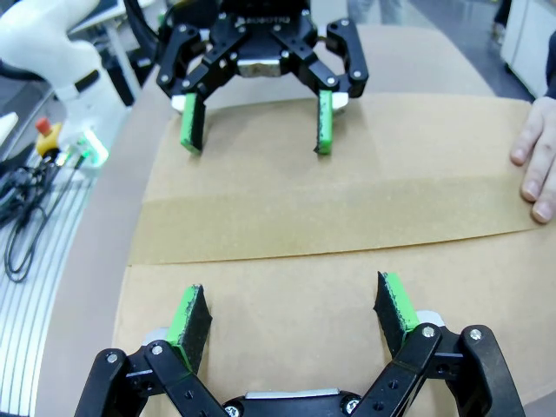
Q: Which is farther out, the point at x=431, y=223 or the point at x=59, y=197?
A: point at x=59, y=197
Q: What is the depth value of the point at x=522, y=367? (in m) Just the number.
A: 0.106
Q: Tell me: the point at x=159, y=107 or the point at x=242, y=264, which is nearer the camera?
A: point at x=242, y=264
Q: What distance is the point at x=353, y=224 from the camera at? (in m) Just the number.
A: 0.181
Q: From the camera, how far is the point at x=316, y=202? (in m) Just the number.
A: 0.192
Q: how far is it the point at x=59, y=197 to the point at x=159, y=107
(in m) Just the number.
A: 0.319
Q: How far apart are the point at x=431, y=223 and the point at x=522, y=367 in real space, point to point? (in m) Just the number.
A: 0.099
